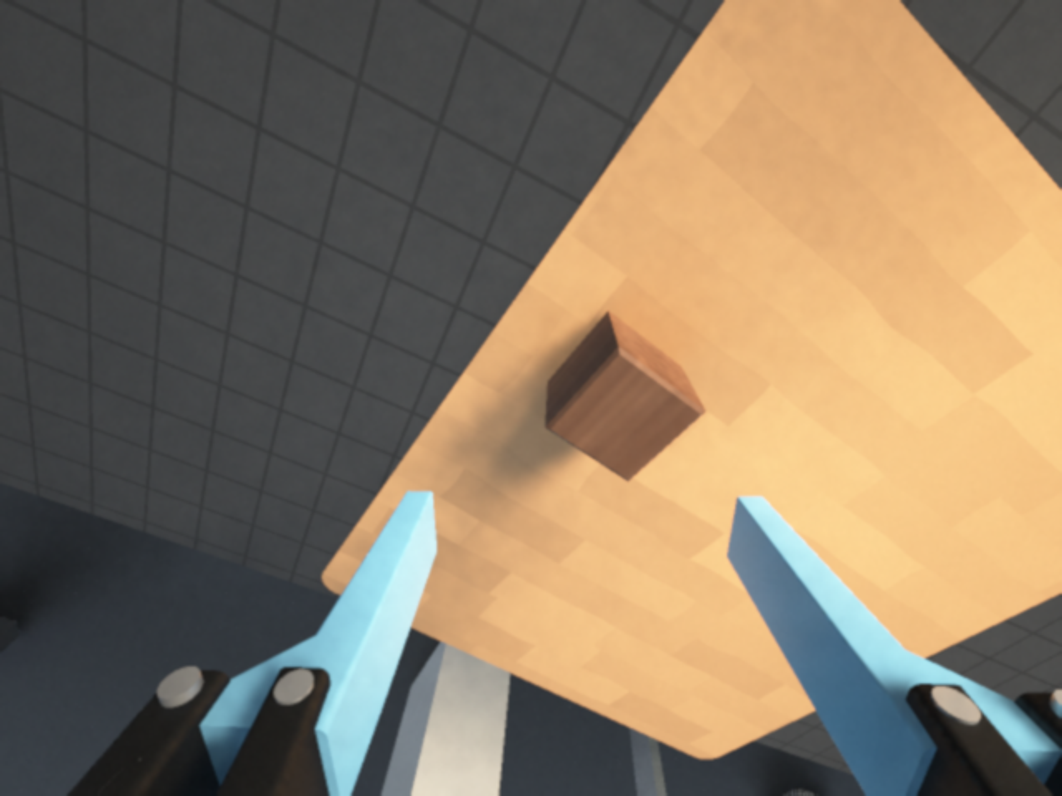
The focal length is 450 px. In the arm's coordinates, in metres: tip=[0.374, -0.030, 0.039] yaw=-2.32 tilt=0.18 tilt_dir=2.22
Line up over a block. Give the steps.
Block: pixel (619, 398)
Where the gripper would land: (575, 412)
Error right in the picture ≈ 0.010 m
Error up in the picture ≈ 0.023 m
Picture right, in the arm's axes = (cos(yaw), sin(yaw)) = (cos(-2.32), sin(-2.32)) = (-0.681, -0.732)
Picture up, in the arm's axes = (-sin(yaw), cos(yaw)) = (0.732, -0.681)
Move = error right × picture right + error up × picture up = 0.010 × (-0.681, -0.732) + 0.023 × (0.732, -0.681) = (0.010, -0.023) m
New position = tip + move = (0.374, -0.030) + (0.010, -0.023) = (0.384, -0.053) m
Distance to move = √(0.010² + (-0.023)²) = 0.025 m
Lined up before the move (within 0.02 m)? 0.025 ≥ 0.02, so no
